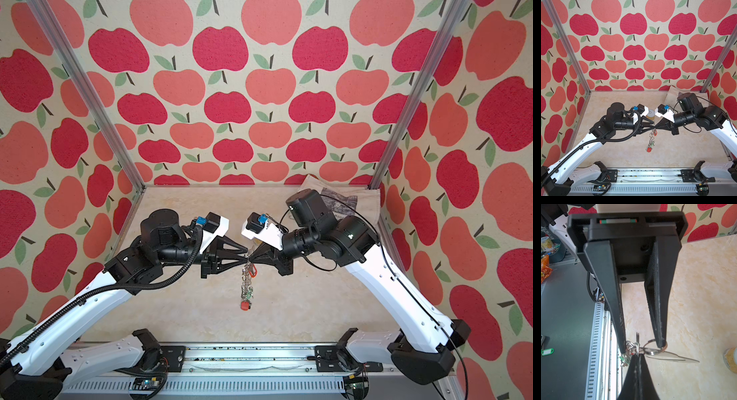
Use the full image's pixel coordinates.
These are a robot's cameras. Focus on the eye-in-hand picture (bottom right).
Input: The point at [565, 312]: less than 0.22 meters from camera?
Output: no
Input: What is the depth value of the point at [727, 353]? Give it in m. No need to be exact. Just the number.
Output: 0.37
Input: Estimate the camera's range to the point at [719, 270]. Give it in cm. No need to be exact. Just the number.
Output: 54
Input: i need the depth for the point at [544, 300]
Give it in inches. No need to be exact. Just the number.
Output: 23
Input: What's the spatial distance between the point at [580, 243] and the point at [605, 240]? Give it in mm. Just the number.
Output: 30
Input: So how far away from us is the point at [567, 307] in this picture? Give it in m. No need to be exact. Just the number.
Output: 0.56
